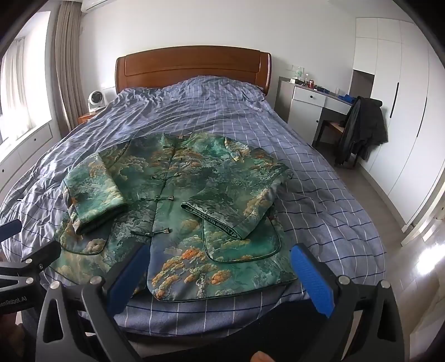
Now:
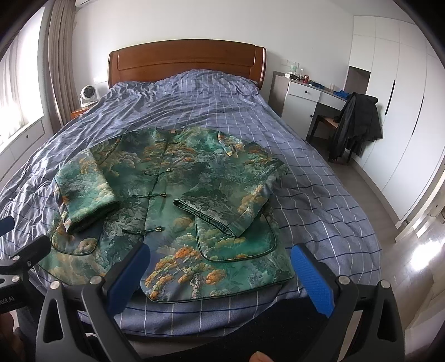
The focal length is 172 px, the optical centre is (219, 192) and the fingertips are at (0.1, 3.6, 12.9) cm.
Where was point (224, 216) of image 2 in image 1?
[230, 218]
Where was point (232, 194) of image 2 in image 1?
[238, 198]
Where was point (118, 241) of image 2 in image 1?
[126, 242]
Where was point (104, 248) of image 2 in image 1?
[113, 248]
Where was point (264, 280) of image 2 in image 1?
[268, 280]
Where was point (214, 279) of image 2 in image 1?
[219, 279]
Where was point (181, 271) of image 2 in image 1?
[187, 272]
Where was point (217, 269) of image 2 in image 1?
[222, 270]
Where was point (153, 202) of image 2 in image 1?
[161, 205]
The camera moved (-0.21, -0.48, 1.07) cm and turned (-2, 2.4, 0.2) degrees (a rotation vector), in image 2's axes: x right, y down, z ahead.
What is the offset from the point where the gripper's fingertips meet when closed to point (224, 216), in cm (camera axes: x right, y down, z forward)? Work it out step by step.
Match in image 1: (230, 218)
Lens distortion: small
Without the rotation = (230, 218) rotated by (2, -2.4, -0.2) degrees = (223, 212)
Shift in y = 212 - 216 = -4 px, too small to triangulate
Depth ≈ 29.4 cm
Right of the camera = (x - centre x) · depth / focal length = (224 - 219) · 29.4 / 172 = 0.9 cm
Down from the camera = (y - centre y) · depth / focal length = (216 - 192) · 29.4 / 172 = 4.1 cm
Offset = (right, down, depth) - fingertips = (0.9, 4.1, 29.4) - (0.1, 3.6, 12.9) = (0.8, 0.5, 16.5) cm
Between the fingers? no
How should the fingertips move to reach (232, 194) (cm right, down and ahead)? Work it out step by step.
Match in image 1: (238, 198)
Lens distortion: small
Without the rotation = (238, 198) rotated by (2, -2.4, -0.2) degrees = (231, 192)
Shift in y = 192 - 194 = -2 px, too small to triangulate
Depth ≈ 35.1 cm
Right of the camera = (x - centre x) · depth / focal length = (232 - 219) · 35.1 / 172 = 2.7 cm
Down from the camera = (y - centre y) · depth / focal length = (194 - 192) · 35.1 / 172 = 0.4 cm
Offset = (right, down, depth) - fingertips = (2.7, 0.4, 35.1) - (0.1, 3.6, 12.9) = (2.6, -3.2, 22.2) cm
Between the fingers? no
